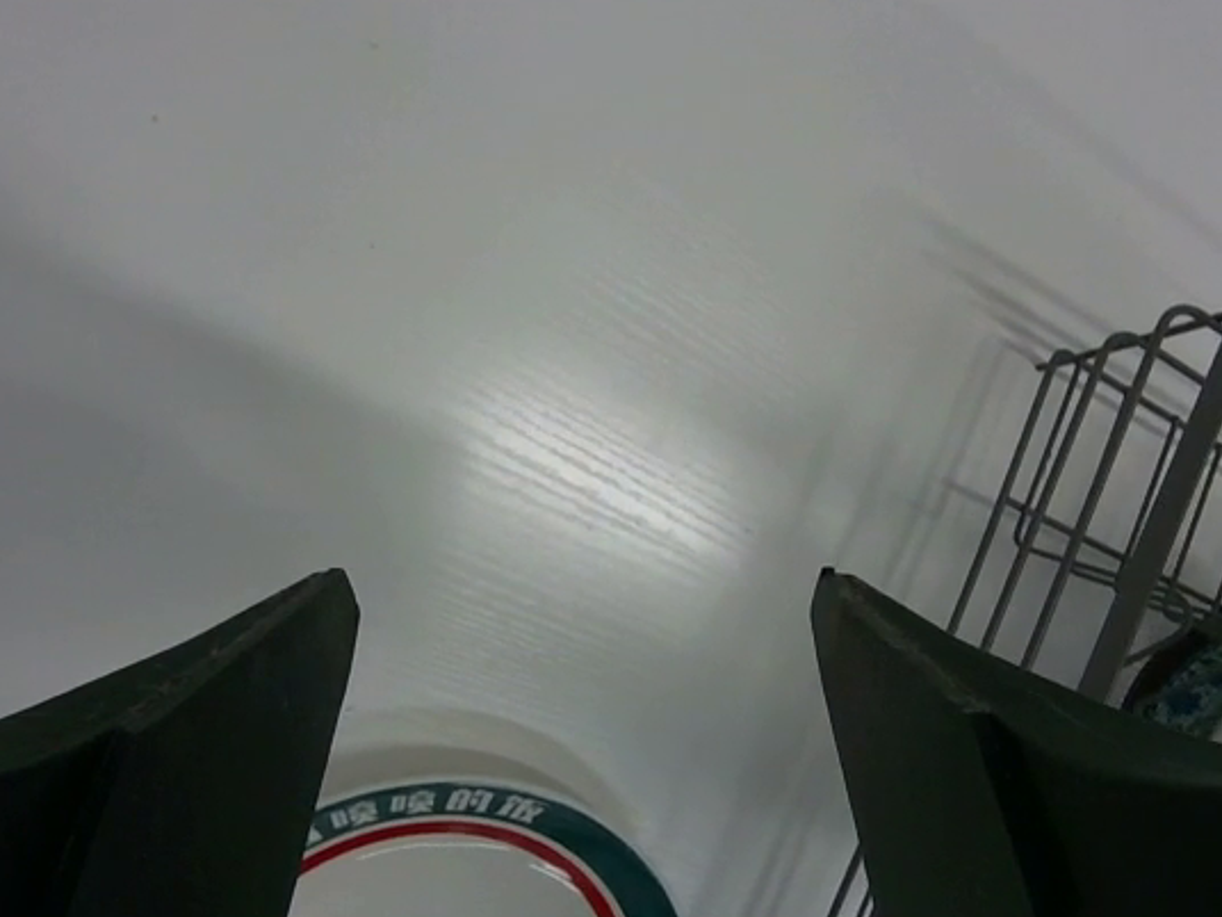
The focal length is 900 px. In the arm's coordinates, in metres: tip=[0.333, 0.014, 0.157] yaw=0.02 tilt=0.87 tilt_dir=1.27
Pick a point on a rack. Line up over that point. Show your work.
Rack: pixel (1170, 487)
Where the gripper would land: (436, 509)
Error right in the image ≈ 0.189 m
Error up in the image ≈ 0.007 m
Image right, in the arm's axes = (cos(yaw), sin(yaw)) = (cos(0.02), sin(0.02)) = (1.000, 0.020)
Image up, in the arm's axes = (-sin(yaw), cos(yaw)) = (-0.020, 1.000)
Move = error right × image right + error up × image up = 0.189 × (1.000, 0.020) + 0.007 × (-0.020, 1.000) = (0.189, 0.011) m
Target = tip + move = (0.333, 0.014) + (0.189, 0.011) = (0.522, 0.025) m
Distance to move = √(0.189² + 0.011²) = 0.189 m
Lined up already (within 0.02 m)? 0.189 ≥ 0.02, so no
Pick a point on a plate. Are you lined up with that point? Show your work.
Plate: pixel (466, 899)
Where the gripper would land: (436, 509)
Error right in the image ≈ 0.007 m
Error up in the image ≈ -0.135 m
Image right, in the arm's axes = (cos(yaw), sin(yaw)) = (cos(0.02), sin(0.02)) = (1.000, 0.020)
Image up, in the arm's axes = (-sin(yaw), cos(yaw)) = (-0.020, 1.000)
Move = error right × image right + error up × image up = 0.007 × (1.000, 0.020) + (-0.135) × (-0.020, 1.000) = (0.010, -0.135) m
Target = tip + move = (0.333, 0.014) + (0.010, -0.135) = (0.343, -0.121) m
Distance to move = √(0.010² + (-0.135)²) = 0.135 m
Lined up (within 0.02 m)? 0.135 ≥ 0.02, so no
